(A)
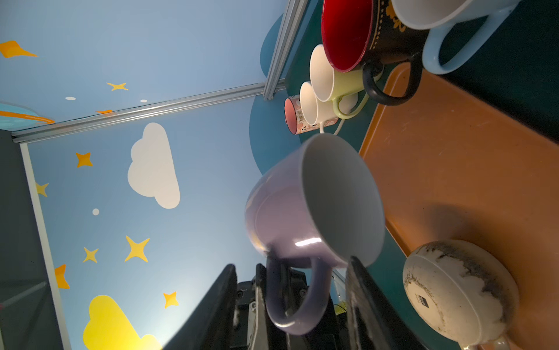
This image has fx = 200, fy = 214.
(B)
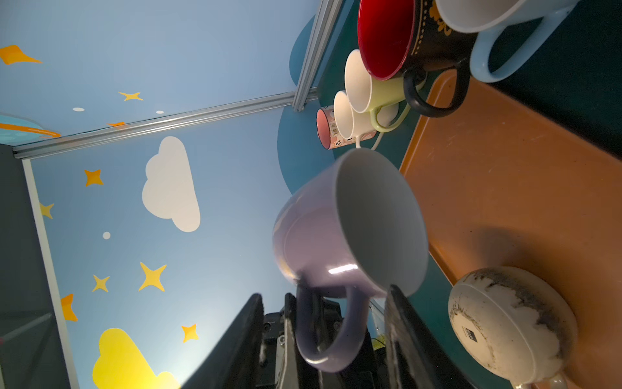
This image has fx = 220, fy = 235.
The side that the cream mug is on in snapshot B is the right.
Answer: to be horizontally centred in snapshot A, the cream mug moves left.
